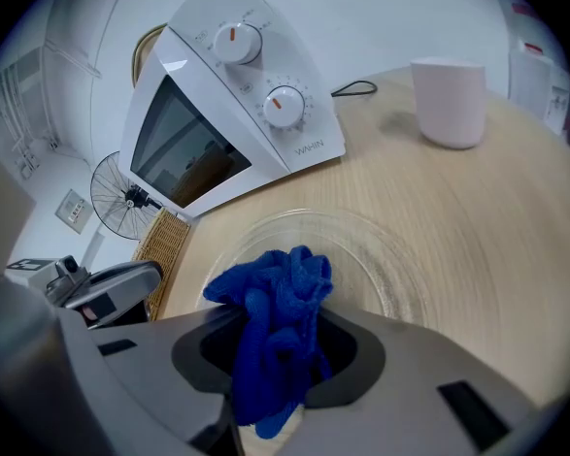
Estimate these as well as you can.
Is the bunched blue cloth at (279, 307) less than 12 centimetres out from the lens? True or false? true
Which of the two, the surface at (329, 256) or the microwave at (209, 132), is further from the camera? the microwave at (209, 132)
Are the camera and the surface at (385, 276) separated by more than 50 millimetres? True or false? true
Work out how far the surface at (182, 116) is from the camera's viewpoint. 14.3 centimetres
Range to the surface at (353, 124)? 22.9 centimetres
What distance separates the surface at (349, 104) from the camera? 29.4 centimetres
